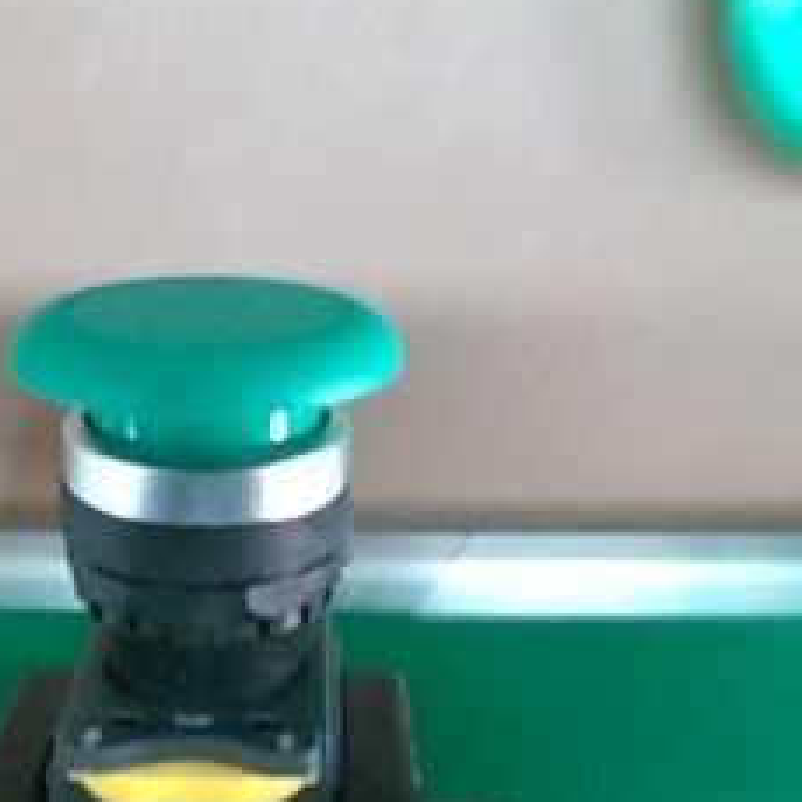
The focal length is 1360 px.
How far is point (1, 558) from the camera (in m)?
0.201
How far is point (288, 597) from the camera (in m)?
0.127
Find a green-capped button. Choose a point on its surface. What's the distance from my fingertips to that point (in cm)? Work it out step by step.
Where the fingertips would meet: at (217, 758), depth ≈ 16.4 cm
Green-capped button: at (194, 372), depth ≈ 12.5 cm
Ahead = object depth − fingertip depth = 12.5 − 16.4 = -3.9 cm
Right of the fingertips ≈ 0.1 cm
Down from the fingertips ≈ -5.0 cm
Straight-line distance = √(ahead² + right² + down²) = √((-3.9)² + 0.1² + (-5.0)²) = 6.3 cm
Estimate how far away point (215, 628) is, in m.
0.126
